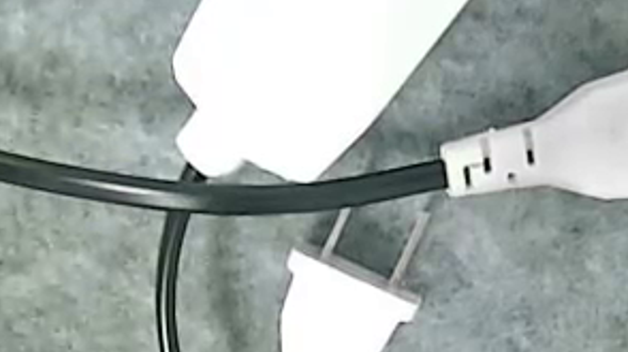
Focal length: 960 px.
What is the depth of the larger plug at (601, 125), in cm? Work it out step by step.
True size ≈ 2.0 cm
Endpoints: (598, 198), (604, 76)
Size in pixels = √((604 − 598)² + (198 − 76)²) = 122 px
Depth = focal length × true size / size in pixels = 960 × 2.0 / 122 = 15.7 cm
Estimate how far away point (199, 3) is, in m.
0.17
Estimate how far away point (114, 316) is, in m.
0.18
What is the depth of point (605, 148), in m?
0.16
